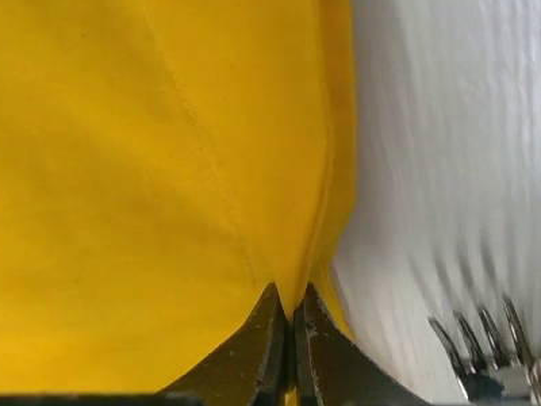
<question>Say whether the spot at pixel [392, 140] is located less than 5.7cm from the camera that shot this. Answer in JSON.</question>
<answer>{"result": false}</answer>
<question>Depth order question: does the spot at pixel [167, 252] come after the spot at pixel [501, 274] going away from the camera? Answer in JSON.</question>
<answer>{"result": true}</answer>
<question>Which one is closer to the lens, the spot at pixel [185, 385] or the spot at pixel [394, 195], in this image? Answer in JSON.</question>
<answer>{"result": "spot at pixel [185, 385]"}</answer>
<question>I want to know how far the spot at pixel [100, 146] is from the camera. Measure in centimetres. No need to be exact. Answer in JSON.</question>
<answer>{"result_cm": 15}</answer>
